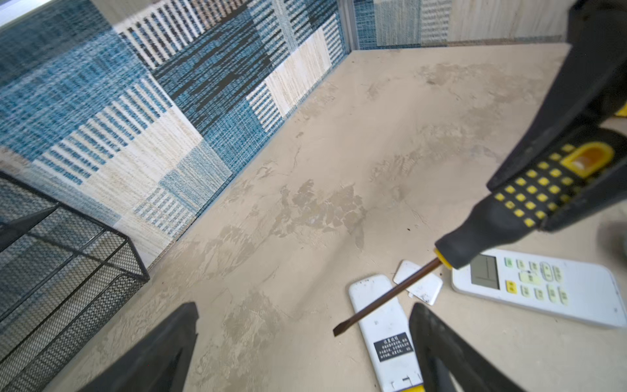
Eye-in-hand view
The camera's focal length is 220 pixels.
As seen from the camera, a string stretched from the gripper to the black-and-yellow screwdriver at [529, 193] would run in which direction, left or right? right
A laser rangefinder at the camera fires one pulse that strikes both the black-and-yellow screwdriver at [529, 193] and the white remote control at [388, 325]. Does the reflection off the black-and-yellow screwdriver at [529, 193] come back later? no
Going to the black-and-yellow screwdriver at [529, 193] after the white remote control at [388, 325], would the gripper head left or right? right
